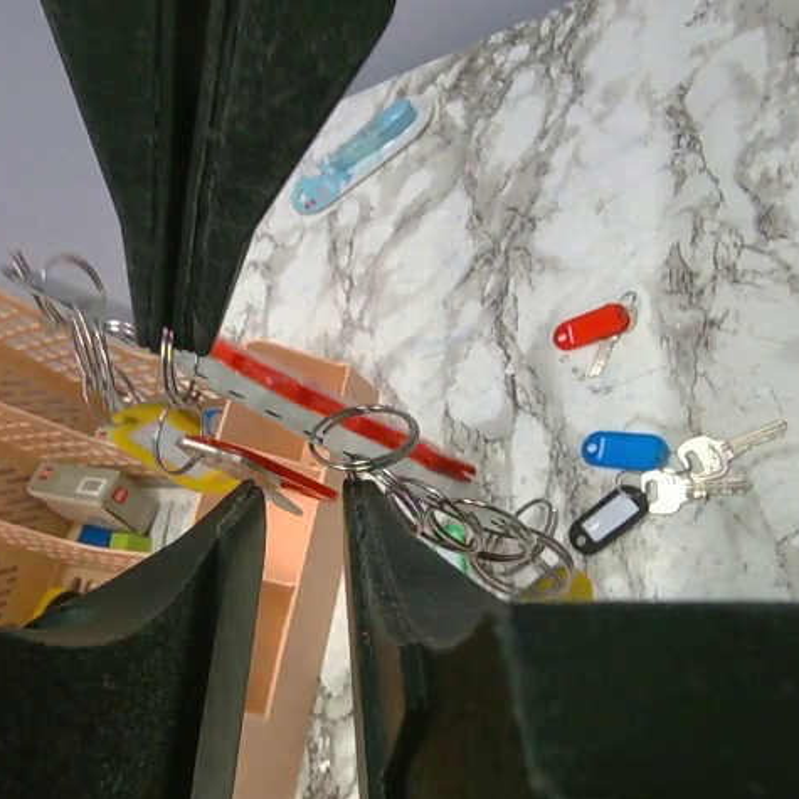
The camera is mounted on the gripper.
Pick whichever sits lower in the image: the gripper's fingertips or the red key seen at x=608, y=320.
the gripper's fingertips
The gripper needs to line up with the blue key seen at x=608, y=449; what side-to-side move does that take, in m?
right by 0.165
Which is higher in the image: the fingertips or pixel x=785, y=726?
the fingertips
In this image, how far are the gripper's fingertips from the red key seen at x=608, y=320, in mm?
332
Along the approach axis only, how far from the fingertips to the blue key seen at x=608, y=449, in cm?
14.4
